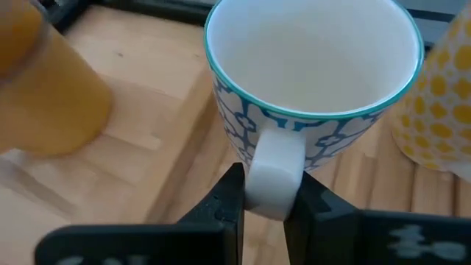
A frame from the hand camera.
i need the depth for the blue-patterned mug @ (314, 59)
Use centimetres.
The depth is 12 cm.
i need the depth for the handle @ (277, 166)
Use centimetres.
The depth is 8 cm.
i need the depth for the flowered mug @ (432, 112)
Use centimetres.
The depth is 15 cm.
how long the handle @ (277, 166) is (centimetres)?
Roughly 3 cm at its longest.
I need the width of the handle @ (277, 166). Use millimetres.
17 mm, roughly.
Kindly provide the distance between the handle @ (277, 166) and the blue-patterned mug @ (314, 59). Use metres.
They're about 0.07 m apart.
